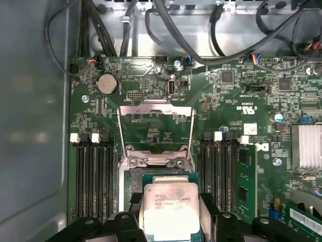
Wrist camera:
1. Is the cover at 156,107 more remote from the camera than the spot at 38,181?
Yep.
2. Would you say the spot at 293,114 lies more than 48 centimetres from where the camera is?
Nope.
